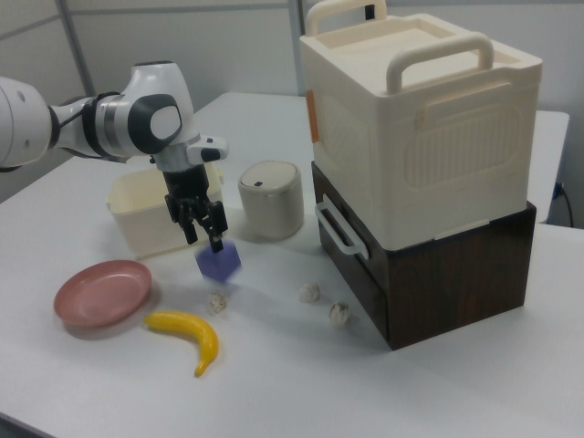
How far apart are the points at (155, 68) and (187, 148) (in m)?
0.14
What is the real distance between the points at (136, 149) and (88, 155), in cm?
11.2
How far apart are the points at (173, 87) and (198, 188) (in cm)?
18.2
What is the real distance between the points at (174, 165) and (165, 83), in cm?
13.9
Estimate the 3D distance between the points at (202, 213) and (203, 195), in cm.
3.6
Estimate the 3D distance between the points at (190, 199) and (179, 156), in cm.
9.6
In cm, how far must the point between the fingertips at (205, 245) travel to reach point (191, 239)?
3.8
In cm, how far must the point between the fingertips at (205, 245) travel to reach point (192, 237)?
3.8
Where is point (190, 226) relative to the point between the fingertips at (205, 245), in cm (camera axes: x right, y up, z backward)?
-3.2, 3.7, -1.1
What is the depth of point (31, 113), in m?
0.64
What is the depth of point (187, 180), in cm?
96.5
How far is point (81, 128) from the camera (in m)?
0.86
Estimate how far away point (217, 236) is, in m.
1.02
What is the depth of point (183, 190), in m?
0.97
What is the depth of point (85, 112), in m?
0.86
